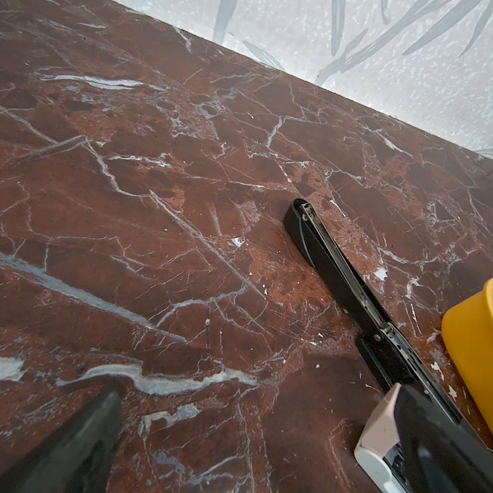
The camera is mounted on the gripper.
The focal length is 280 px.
[INFO] the black stapler @ (x=333, y=264) side-to-side offset: Right 0.075 metres.
[INFO] distance from camera to the black stapler @ (x=333, y=264): 0.261 metres.
